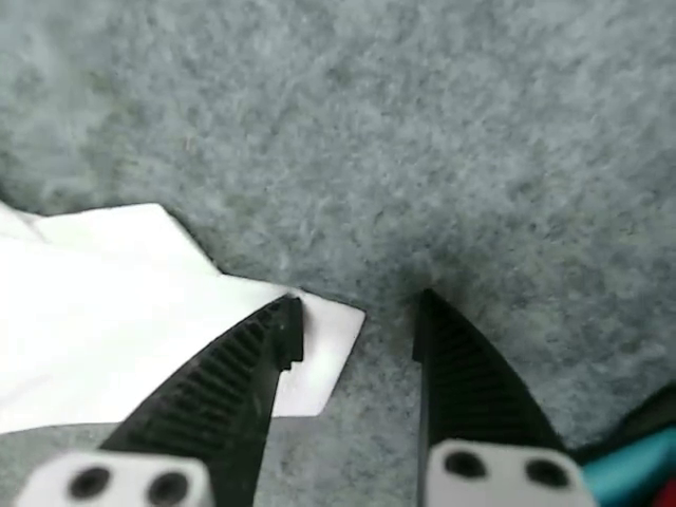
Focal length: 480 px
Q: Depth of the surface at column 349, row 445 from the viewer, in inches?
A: 6 in
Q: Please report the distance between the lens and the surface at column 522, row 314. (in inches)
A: 5 in
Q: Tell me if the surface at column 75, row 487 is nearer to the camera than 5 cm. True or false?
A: false
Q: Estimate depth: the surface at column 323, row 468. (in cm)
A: 15 cm
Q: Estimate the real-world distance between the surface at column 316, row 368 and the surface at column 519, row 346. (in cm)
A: 5 cm
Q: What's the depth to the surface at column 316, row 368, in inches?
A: 5 in
